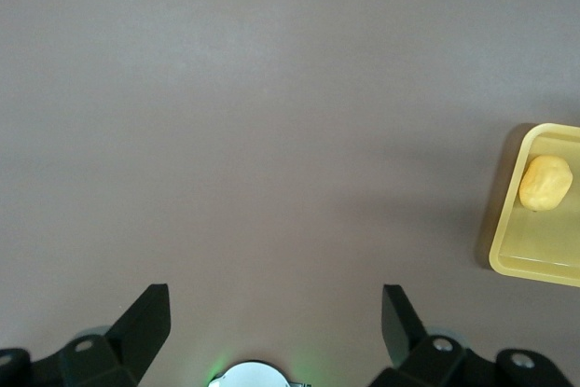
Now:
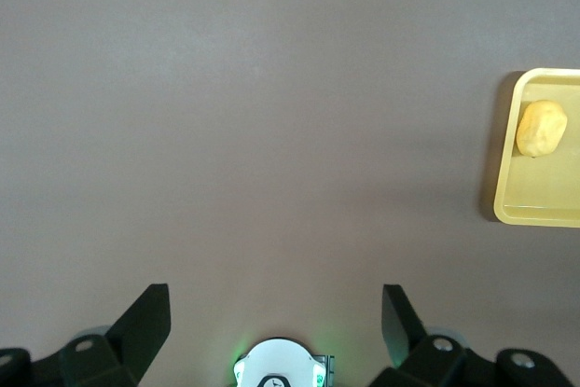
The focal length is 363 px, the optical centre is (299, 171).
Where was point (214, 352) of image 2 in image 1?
[189, 367]
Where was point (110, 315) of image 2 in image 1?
[88, 318]
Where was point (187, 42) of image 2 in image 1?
[199, 54]
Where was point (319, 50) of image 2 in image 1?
[331, 79]
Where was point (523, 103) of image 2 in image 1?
[530, 155]
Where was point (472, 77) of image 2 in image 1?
[482, 124]
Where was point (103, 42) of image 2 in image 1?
[114, 44]
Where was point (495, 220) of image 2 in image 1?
[489, 268]
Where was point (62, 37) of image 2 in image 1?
[72, 34]
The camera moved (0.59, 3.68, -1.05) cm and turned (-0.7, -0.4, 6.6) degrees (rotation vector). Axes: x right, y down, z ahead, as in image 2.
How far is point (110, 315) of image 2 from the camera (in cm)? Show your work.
Same point in image 1: (88, 318)
Lens distortion: small
Corrected for the turn = (88, 318) rotated by (0.7, 0.4, -6.6) degrees = (110, 335)
Disparity in y = 335 - 315 = 20 px
Pixels from centre = 335 - 171 = 164 px
Depth = (focal length · move down - pixels from centre · move ahead) / disparity = (363 · 3.68 - 164 · (-1.05)) / 20 = (1335.84 - (-172.2)) / 20 = 1508.04 / 20 = 75.4 cm
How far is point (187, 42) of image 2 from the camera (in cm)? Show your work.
Same point in image 1: (199, 54)
Lens distortion: small
Corrected for the turn = (199, 54) rotated by (0.7, 0.4, -6.6) degrees = (188, 62)
Disparity in y = 62 - 42 = 20 px
Pixels from centre = 62 - 171 = -109 px
Depth = (focal length · move down - pixels from centre · move ahead) / disparity = (363 · 3.68 - (-109) · (-1.05)) / 20 = (1335.84 - 114.45) / 20 = 1221.39 / 20 = 61.1 cm
